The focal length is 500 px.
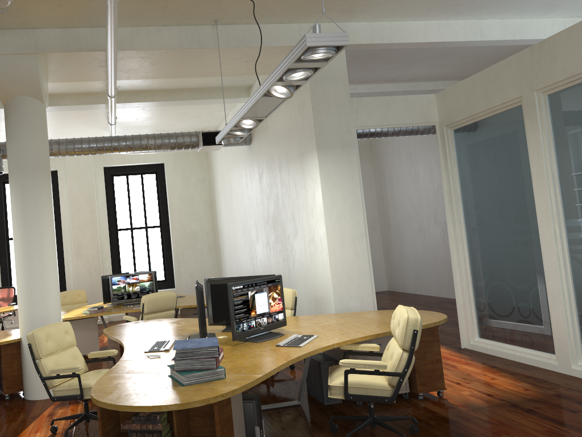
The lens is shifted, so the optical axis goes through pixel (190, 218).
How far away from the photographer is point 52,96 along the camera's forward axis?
28.3 ft

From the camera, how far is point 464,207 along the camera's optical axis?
21.5ft

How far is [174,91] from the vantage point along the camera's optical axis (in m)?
8.98

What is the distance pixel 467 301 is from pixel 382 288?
7537 mm

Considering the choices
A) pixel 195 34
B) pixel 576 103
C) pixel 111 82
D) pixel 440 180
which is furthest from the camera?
pixel 440 180

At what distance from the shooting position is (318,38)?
333 cm

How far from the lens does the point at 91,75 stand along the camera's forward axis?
6.97 meters

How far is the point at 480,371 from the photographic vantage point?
18.2 ft

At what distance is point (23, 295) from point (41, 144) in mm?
1877

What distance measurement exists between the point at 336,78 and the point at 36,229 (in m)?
4.32

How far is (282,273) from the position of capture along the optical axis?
821cm

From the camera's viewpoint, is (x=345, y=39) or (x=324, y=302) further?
(x=324, y=302)

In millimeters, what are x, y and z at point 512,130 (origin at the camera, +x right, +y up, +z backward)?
(3644, 992, -5693)

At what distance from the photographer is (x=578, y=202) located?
16.3 feet

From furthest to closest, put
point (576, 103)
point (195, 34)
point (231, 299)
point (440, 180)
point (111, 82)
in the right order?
point (440, 180) → point (111, 82) → point (195, 34) → point (576, 103) → point (231, 299)

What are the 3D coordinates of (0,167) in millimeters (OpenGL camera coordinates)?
(-3013, 809, -8016)

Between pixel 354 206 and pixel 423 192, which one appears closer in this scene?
pixel 354 206

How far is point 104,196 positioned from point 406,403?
949 centimetres

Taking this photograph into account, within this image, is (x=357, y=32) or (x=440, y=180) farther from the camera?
(x=440, y=180)

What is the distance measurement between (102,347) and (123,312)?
140 cm

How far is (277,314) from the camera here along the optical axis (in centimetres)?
491

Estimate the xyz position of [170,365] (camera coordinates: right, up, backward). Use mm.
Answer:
(-140, -1052, -3625)

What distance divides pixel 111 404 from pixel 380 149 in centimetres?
1239
